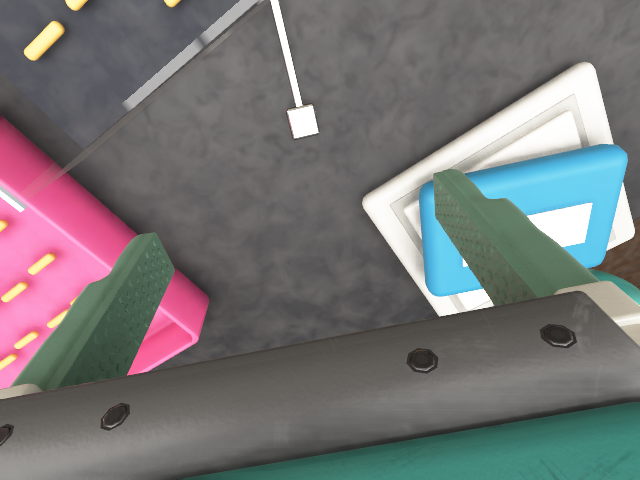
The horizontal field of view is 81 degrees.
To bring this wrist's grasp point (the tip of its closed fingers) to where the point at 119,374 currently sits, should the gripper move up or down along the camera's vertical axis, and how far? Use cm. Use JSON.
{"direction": "down", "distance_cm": 4.6}

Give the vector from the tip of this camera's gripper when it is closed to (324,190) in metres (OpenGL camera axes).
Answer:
(0.016, 0.063, -0.375)

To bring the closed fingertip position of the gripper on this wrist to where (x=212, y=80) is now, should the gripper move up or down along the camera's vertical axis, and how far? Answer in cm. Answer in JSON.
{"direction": "up", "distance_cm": 18.2}

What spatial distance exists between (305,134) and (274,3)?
0.144 meters

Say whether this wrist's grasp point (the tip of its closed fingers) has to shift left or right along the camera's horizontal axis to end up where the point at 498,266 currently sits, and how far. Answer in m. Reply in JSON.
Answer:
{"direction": "right", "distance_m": 0.056}

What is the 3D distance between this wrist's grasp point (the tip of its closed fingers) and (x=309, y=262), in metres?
0.440

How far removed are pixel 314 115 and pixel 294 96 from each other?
33 mm

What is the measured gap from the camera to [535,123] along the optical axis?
0.464 m

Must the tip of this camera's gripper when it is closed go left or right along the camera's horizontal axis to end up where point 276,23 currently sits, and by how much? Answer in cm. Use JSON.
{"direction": "left", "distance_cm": 3.9}

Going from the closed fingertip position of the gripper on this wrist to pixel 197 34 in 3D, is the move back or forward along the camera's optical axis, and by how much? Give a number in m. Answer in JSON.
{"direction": "forward", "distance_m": 0.259}

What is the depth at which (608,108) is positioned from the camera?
49.0cm

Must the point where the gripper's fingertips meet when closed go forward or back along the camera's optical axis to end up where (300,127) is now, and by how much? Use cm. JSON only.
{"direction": "forward", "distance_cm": 31.9}

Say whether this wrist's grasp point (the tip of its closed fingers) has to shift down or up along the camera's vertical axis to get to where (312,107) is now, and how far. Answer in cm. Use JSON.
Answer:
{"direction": "up", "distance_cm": 15.6}

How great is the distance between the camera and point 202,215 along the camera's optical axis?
53.6 centimetres

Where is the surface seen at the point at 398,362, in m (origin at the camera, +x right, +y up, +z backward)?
(0.012, -0.019, -0.059)

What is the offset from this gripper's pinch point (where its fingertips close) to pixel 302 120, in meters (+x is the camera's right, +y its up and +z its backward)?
(-0.012, 0.142, -0.315)

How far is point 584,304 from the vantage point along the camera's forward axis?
61 mm

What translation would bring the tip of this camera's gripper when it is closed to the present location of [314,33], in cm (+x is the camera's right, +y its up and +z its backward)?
(0.3, 22.7, -27.3)

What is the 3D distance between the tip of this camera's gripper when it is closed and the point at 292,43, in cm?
35.3
